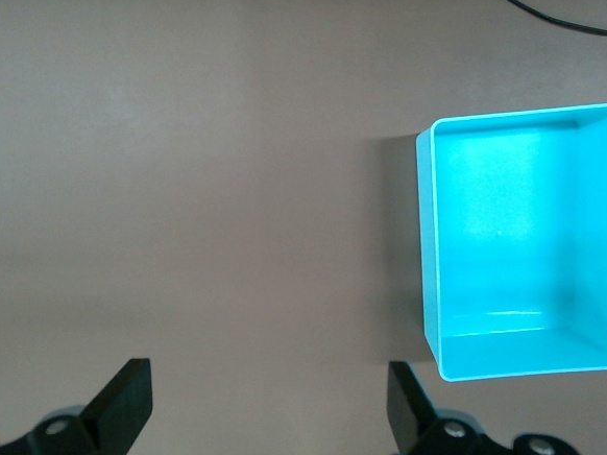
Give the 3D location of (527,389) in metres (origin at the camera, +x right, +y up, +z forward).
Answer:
(0.326, -0.236, 0.588)

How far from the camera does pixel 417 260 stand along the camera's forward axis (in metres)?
0.567

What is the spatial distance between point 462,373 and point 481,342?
3.46 inches

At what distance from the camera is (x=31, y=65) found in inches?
21.06

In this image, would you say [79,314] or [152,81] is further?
[79,314]

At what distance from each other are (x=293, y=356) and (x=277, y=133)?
0.319 m

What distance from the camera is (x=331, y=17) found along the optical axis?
521 millimetres

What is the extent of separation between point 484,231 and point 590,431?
34.4cm

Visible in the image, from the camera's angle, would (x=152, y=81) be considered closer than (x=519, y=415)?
Yes

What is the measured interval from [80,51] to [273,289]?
0.416 meters

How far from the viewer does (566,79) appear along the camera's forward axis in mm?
531

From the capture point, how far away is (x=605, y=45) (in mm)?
523

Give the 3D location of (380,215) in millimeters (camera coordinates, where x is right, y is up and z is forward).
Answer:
(106, 17, 559)

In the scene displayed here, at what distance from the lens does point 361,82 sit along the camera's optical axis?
533 mm

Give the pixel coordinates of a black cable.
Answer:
(587, 29)

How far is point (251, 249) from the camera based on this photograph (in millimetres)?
568

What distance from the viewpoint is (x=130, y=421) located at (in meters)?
0.132
